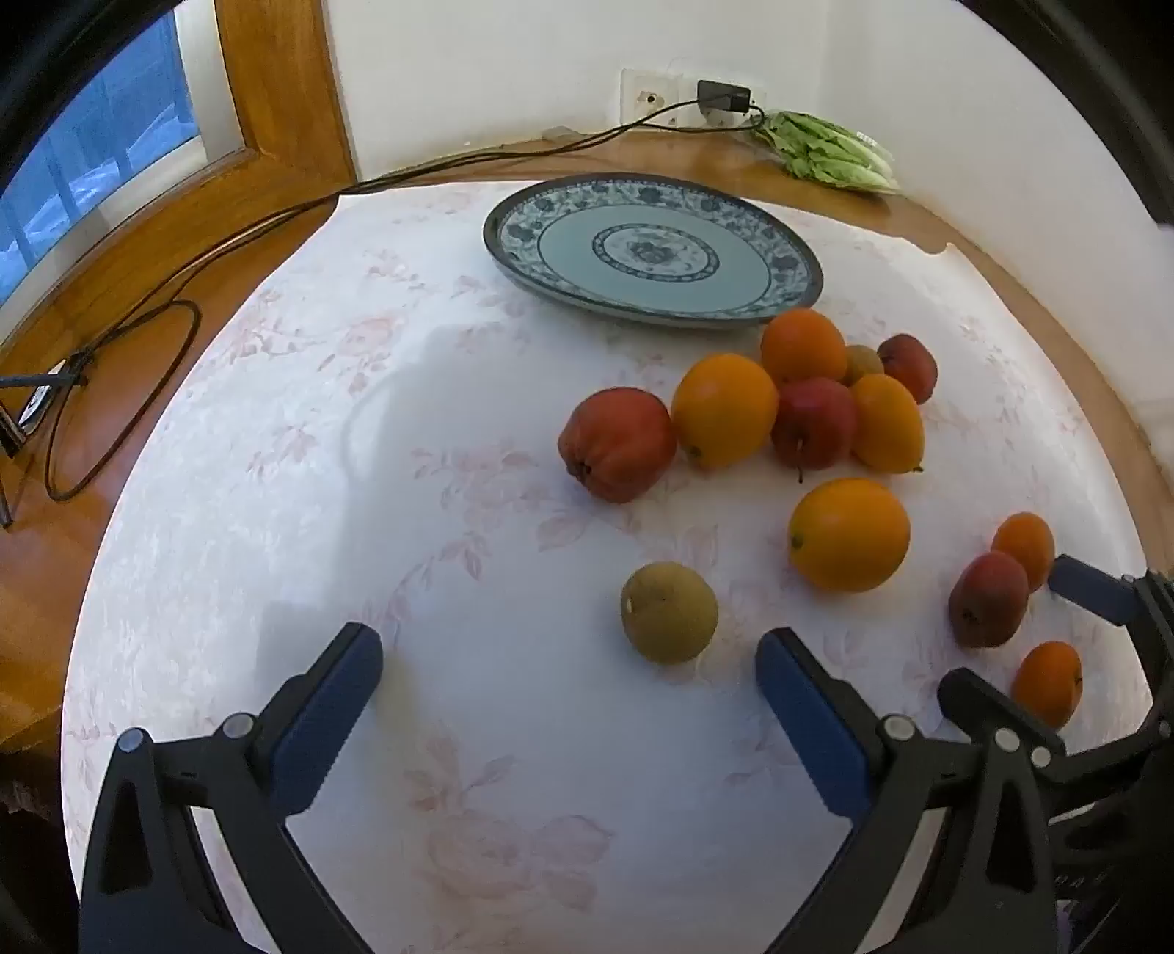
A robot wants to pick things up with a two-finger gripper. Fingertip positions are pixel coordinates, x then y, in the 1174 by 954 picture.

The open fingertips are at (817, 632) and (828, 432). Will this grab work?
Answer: No

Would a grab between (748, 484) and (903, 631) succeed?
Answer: Yes

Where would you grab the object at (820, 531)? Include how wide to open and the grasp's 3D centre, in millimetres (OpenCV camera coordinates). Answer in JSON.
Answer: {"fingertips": [[818, 481], [839, 635]], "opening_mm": 52, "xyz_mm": [78, 15, 118]}

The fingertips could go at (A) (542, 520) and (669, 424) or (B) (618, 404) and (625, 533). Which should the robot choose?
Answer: B

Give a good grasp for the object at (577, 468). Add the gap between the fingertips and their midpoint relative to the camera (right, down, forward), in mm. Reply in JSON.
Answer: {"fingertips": [[538, 407], [704, 536]], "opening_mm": 67, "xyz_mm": [14, -11, 134]}

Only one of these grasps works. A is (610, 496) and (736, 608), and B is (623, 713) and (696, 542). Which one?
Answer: B

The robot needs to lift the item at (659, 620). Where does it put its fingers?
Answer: [[588, 569], [736, 673]]

